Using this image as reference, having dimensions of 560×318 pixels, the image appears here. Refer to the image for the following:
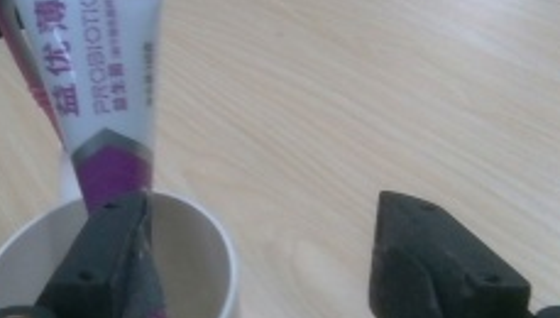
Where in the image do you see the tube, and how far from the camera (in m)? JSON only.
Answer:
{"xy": [91, 50], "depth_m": 0.127}

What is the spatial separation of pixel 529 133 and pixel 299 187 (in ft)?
0.470

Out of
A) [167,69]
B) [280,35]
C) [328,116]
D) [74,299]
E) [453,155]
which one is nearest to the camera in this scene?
[74,299]

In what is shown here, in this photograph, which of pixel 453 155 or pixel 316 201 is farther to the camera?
pixel 453 155

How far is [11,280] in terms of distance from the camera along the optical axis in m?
0.152

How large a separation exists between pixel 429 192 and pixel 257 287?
11.2cm

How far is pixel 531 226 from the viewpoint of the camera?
0.283 metres

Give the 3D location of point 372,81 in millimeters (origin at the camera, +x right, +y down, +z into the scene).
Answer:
(63, -53, 386)

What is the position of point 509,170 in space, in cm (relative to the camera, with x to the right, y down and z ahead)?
(12.7, 0.7, 31.4)

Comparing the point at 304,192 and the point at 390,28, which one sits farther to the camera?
the point at 390,28

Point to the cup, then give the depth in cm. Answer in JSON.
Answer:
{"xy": [211, 270], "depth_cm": 18.4}

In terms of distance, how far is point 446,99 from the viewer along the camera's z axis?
36.7cm

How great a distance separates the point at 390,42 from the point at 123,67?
32.8cm

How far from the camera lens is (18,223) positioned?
293 mm

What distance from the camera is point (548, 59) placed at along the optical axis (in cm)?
39.9

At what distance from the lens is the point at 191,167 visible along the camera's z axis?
0.324 metres

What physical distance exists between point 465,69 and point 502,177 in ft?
0.362

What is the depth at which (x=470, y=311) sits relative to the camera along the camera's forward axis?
0.239ft

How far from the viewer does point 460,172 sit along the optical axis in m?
0.314
